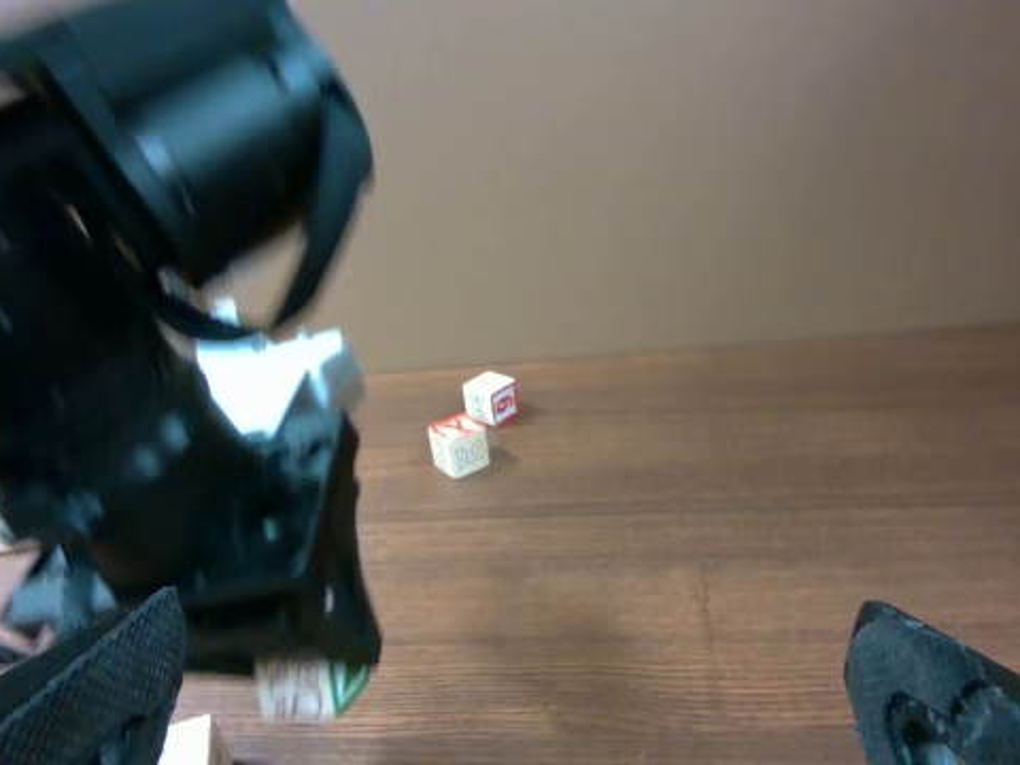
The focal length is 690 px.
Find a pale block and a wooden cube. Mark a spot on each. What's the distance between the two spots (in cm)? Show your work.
Pale block: pixel (460, 443), depth ≈ 46.6 cm
Wooden cube: pixel (491, 389), depth ≈ 52.2 cm
Difference in the image plane ≈ 4.0 cm
Depth difference = 52.2 − 46.6 = 5.6 cm
Straight-line distance = √(difference in the image plane² + depth difference²) = √(4.0² + 5.6²) = 6.9 cm
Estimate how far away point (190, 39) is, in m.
0.157
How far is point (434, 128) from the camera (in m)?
0.552
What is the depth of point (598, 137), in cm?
55.0
